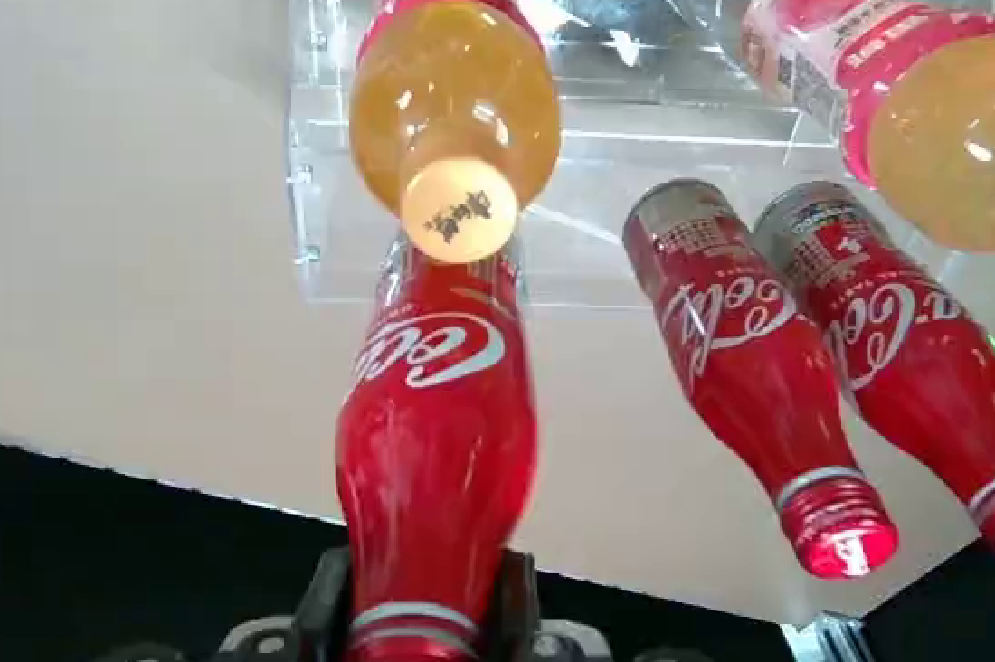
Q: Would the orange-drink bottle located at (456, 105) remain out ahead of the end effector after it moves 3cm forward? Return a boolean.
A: True
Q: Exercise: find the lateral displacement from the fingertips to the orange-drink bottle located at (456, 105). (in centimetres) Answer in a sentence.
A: Relative to the jaws, the side-to-side position of the orange-drink bottle located at (456, 105) is 0.4cm right.
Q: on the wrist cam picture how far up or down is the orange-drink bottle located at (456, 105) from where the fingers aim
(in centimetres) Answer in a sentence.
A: On the wrist cam picture, the orange-drink bottle located at (456, 105) is away from where the fingers aim, vertically, by 11.4cm up.
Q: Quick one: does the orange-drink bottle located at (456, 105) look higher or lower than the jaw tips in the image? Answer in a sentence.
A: In the image, the orange-drink bottle located at (456, 105) appears higher than the jaw tips.
